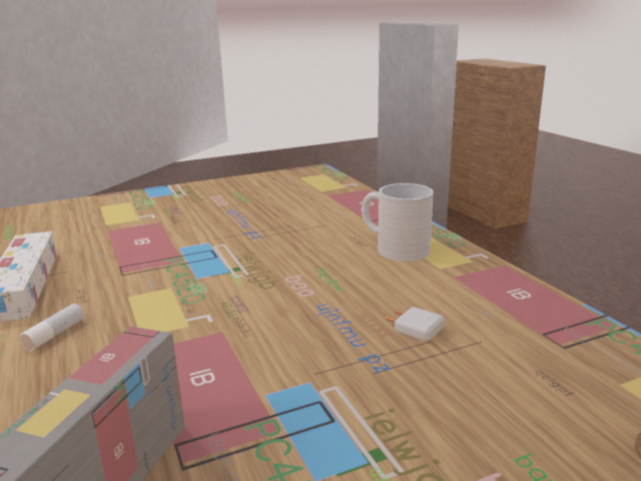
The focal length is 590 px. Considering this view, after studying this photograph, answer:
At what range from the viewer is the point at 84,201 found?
1.09 metres

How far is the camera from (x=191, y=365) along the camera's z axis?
0.59m

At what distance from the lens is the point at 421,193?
2.743 ft

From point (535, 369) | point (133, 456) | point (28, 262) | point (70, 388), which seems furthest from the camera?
point (28, 262)

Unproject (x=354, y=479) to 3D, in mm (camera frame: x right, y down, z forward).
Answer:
(25, 180, 443)

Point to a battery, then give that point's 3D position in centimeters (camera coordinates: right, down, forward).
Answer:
(51,327), at (-29.0, 9.3, 63.2)

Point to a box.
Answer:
(24, 274)

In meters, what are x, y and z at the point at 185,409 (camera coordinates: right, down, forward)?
(-0.120, 0.151, 0.524)

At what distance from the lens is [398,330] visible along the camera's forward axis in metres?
0.63

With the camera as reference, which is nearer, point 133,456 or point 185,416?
point 133,456

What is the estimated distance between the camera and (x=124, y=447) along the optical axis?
41.9 centimetres

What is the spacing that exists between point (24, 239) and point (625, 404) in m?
0.76

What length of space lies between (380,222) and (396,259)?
5.5 centimetres

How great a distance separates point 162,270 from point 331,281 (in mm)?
234

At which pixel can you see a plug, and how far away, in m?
(418,323), 0.623 m

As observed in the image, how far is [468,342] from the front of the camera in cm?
61.6

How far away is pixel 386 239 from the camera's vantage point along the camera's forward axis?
81.3 centimetres

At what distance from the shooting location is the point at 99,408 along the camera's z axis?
0.39 meters

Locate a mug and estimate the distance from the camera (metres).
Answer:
(402,220), 0.789 metres

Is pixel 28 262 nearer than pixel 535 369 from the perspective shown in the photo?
No

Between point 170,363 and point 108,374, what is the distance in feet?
0.20
